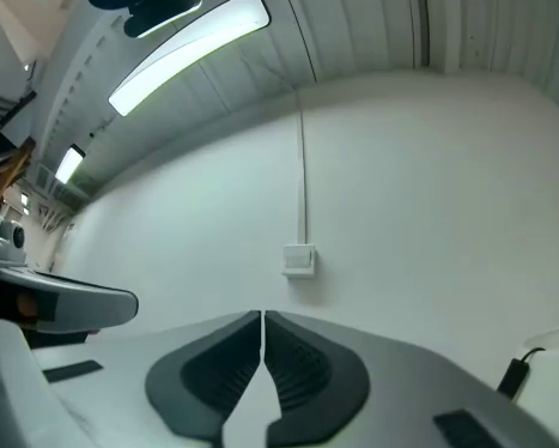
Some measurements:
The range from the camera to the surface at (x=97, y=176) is 206.4 cm.
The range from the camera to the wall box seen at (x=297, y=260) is 48.0 cm.
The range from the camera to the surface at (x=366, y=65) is 95.0 cm.
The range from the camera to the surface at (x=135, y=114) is 126.3 cm.
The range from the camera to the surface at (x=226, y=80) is 109.5 cm.
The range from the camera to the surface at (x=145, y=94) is 81.6 cm.
